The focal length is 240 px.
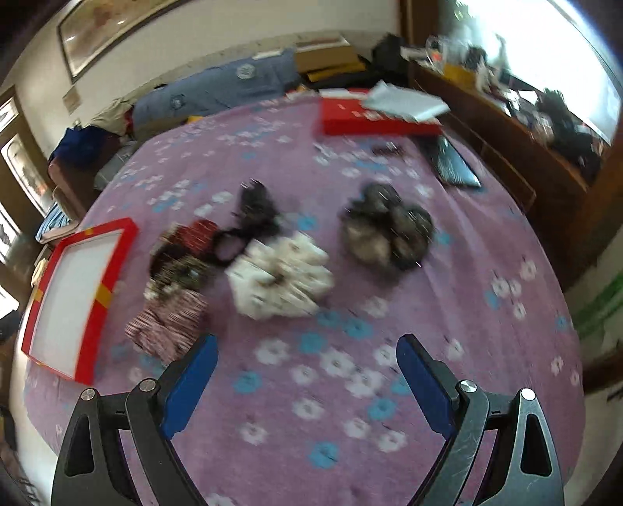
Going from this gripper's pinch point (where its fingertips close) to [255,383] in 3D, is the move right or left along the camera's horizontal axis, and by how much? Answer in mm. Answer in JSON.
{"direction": "left", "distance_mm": 44}

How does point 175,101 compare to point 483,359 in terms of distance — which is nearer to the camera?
point 483,359

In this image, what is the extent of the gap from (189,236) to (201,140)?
1.258 feet

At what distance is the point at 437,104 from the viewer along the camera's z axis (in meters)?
0.390

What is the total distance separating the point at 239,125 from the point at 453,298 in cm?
57.2

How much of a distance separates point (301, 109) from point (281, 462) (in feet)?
2.143

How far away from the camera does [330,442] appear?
14.7 centimetres

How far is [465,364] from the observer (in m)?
0.164

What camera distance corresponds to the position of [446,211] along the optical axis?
0.853ft

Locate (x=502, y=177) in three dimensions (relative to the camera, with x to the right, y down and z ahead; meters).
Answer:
(0.454, -0.212, 0.391)

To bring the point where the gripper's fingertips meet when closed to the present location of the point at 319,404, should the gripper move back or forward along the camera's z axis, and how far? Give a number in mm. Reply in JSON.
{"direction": "forward", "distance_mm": 37}

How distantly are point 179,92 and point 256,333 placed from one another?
189.3 cm

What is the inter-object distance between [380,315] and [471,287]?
10.4cm

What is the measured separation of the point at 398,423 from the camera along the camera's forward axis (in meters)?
0.148

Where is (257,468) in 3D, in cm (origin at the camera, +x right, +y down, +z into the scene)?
(-4.0, 15.8, 13.8)

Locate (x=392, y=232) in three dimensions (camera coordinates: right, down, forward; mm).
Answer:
(77, -32, 206)

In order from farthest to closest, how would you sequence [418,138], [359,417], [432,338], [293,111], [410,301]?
[293,111] > [418,138] > [410,301] > [432,338] > [359,417]

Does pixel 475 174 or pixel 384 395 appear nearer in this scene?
pixel 384 395

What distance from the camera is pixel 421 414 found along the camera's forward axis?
149 mm

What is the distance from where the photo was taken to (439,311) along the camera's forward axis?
0.195m

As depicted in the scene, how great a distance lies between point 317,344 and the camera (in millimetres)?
195

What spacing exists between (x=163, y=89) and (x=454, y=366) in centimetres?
219.8

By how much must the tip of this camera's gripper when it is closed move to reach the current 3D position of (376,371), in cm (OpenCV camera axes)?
(5.5, 4.7, 4.7)

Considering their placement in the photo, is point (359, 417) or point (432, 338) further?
point (432, 338)

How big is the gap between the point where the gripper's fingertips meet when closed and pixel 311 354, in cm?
7.1

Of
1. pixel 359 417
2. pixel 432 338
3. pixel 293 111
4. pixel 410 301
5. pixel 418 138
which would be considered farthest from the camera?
pixel 293 111

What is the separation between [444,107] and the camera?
391 millimetres
